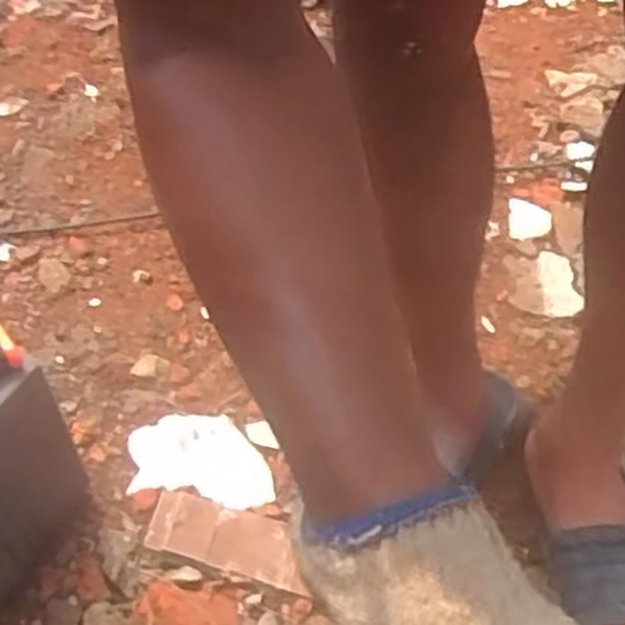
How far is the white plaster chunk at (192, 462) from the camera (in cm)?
82.9
